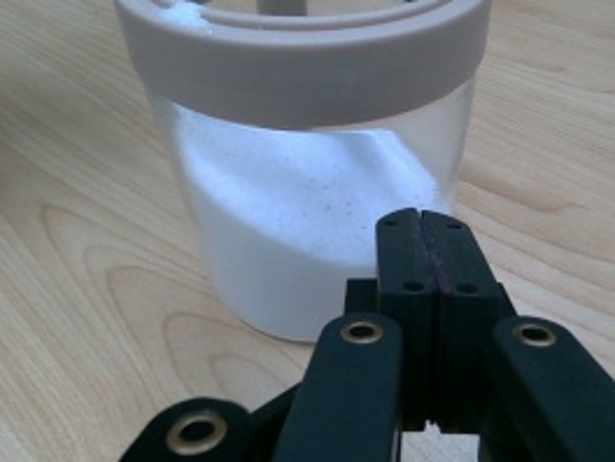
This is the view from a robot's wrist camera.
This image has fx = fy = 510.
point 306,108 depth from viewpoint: 3.5 in
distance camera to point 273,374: 5.5 in
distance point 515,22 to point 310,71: 10.2 in
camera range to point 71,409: 5.5 in
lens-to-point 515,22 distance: 11.3 in
